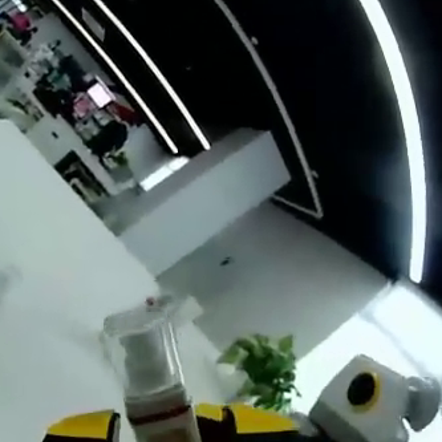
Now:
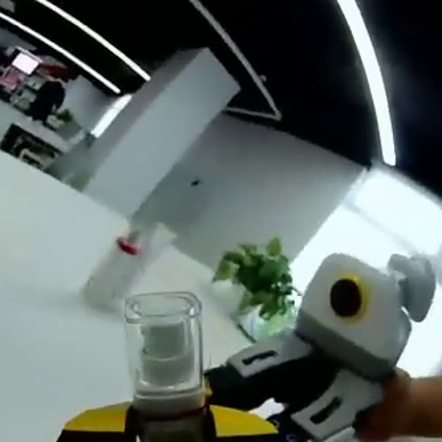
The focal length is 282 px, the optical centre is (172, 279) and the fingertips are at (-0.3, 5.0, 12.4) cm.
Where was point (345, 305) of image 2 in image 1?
[359, 396]
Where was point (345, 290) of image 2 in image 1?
[363, 382]
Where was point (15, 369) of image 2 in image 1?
[21, 388]
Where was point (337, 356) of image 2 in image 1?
[339, 441]
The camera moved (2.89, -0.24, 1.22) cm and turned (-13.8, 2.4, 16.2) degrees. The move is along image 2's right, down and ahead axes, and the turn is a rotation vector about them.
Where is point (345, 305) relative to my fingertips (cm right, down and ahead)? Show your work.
Same point in image 1: (359, 396)
Lens distortion: too large to triangulate
Depth by eye ~ 13.7 cm
Right of the camera ~ 9.8 cm
Down from the camera ~ 1.5 cm
Offset = (right, down, depth) - fingertips = (9.8, 1.5, 13.7) - (-0.3, 5.0, 12.4) = (10.1, -3.5, 1.3) cm
Between the fingers? no
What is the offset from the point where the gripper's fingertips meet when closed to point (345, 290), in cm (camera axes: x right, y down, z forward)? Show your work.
Same point in image 1: (363, 382)
Lens distortion: too large to triangulate
Depth by eye ~ 13.5 cm
Right of the camera ~ 9.6 cm
Down from the camera ~ 0.6 cm
Offset = (right, down, depth) - fingertips = (9.6, 0.6, 13.5) - (-0.3, 5.0, 12.4) = (9.9, -4.4, 1.1) cm
Between the fingers? no
